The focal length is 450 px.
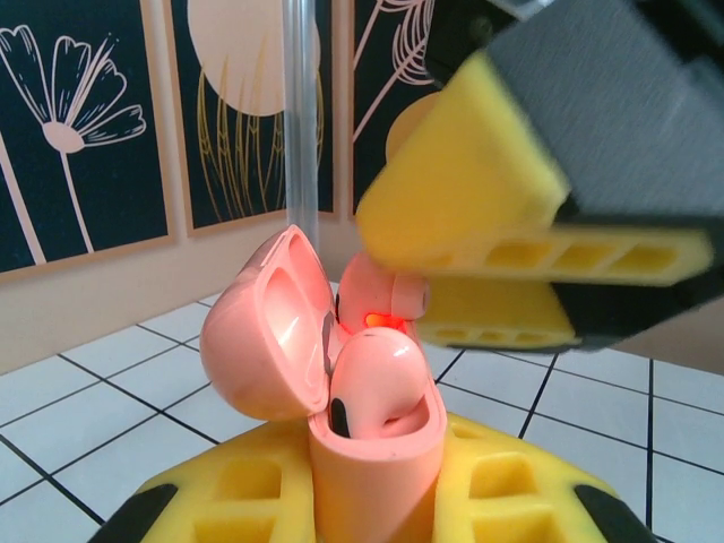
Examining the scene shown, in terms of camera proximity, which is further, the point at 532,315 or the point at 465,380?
the point at 465,380

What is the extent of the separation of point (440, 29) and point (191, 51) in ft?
1.851

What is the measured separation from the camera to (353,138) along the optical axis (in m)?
0.765

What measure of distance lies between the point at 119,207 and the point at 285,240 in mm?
559

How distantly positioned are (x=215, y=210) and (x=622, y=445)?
0.600 metres

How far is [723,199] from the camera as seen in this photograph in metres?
0.067

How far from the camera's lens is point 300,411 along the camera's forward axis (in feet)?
0.205

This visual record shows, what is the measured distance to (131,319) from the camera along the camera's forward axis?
604 millimetres

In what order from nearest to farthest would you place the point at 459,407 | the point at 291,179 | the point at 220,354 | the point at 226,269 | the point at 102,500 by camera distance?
the point at 220,354 → the point at 102,500 → the point at 459,407 → the point at 226,269 → the point at 291,179

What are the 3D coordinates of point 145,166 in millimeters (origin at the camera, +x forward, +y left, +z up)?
(582, 281, 140)

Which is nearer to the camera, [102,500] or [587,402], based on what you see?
[102,500]

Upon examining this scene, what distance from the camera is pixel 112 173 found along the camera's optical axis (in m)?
0.548

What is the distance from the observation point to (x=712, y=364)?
22.23 inches

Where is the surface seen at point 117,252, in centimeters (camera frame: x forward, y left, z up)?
(57.0, 31.1, 2.7)

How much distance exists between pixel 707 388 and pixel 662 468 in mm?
175

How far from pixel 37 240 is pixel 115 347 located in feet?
0.492

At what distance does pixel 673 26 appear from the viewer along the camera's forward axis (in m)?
0.090

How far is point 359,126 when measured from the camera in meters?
0.755

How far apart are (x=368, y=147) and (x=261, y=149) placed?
179 millimetres

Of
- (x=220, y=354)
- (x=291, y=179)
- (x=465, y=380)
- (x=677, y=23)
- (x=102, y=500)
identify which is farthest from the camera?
(x=291, y=179)

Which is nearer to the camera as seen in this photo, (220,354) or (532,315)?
(220,354)

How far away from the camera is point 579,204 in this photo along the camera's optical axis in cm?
6.7

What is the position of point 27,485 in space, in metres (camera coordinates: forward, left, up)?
(0.339, 0.254, -0.162)
